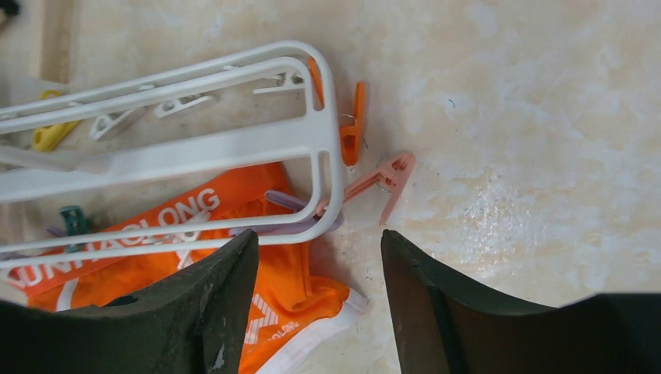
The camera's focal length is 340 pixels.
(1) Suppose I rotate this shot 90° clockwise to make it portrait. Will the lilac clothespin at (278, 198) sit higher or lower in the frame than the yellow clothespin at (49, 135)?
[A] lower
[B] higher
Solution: A
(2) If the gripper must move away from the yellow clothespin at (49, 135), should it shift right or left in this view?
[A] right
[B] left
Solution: A
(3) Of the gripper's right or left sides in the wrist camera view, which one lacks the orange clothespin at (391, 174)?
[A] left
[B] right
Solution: A
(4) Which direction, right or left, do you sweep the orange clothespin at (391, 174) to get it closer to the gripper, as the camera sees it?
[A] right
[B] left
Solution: B
